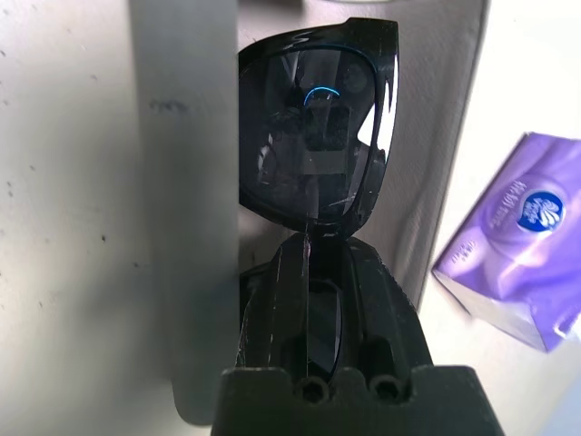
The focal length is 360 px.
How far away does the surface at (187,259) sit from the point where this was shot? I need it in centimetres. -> It's 11.0 cm away.
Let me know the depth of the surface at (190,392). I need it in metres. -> The camera is 0.128 m from the surface at (190,392).
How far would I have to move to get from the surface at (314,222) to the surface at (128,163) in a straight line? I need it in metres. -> Somewhere around 0.060 m.
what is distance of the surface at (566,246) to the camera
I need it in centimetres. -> The surface at (566,246) sits about 20.3 cm away.
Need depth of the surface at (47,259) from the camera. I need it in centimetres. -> Approximately 10.2 cm.
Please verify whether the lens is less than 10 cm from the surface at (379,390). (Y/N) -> Y
